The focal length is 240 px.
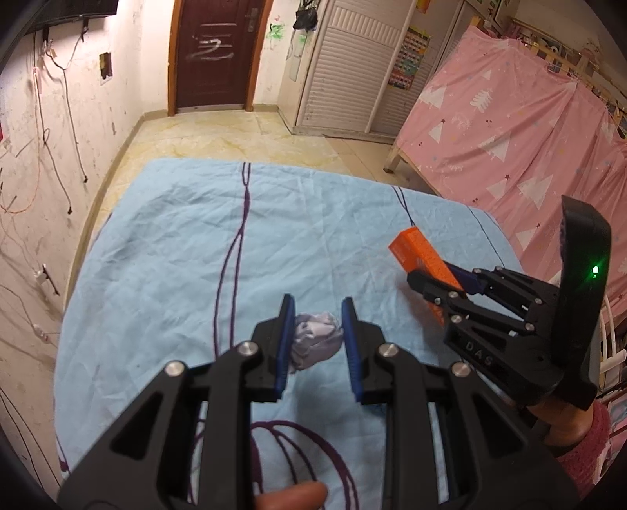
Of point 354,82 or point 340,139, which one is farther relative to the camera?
point 340,139

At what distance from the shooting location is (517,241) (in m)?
1.013

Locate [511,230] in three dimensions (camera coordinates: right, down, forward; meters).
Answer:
(1.109, -0.104, 1.048)

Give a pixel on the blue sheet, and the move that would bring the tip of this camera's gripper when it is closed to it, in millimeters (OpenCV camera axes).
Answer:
(176,243), offset (-122, -39, 54)

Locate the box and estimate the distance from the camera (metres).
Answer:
(421,257), 0.183 metres

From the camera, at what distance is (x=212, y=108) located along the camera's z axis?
2.017m

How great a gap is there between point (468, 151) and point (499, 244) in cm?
128.4

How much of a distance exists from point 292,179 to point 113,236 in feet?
0.685

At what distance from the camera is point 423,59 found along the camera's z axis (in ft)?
5.462

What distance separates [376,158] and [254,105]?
54.51 inches

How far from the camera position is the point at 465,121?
1207 millimetres

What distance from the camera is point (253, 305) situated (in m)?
0.172

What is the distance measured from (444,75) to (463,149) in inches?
23.75

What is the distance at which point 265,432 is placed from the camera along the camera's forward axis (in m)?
0.116

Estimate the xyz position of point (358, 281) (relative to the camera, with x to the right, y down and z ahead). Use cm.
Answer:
(3.7, 2.9, 21.2)

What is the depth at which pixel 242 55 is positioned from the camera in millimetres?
1684

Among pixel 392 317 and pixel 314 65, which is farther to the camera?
pixel 314 65

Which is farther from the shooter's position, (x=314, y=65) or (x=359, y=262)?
(x=314, y=65)

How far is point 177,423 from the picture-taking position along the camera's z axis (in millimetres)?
44
